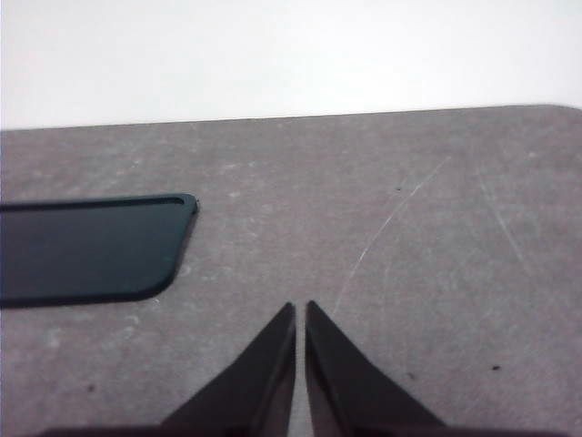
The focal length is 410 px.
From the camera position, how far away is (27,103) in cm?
69.0

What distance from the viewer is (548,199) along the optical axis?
43.6cm

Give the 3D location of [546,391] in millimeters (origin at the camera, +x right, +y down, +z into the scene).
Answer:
(144, 102, 239)

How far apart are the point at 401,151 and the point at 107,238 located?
38.2 centimetres

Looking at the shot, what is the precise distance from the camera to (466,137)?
604 millimetres

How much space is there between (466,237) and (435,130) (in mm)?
299

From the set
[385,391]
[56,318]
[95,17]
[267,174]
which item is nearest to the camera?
[385,391]

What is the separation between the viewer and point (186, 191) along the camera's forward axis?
480 millimetres

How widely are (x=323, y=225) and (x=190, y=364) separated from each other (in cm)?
19.1

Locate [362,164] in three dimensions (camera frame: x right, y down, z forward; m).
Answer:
(0.083, -0.069, 0.531)

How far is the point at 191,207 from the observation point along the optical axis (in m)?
0.43

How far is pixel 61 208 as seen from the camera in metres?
0.44

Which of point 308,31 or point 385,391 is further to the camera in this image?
point 308,31

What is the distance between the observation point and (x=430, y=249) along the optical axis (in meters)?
0.36

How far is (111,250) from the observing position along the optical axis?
0.37 meters

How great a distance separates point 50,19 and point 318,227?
557mm

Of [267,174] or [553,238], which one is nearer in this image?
[553,238]
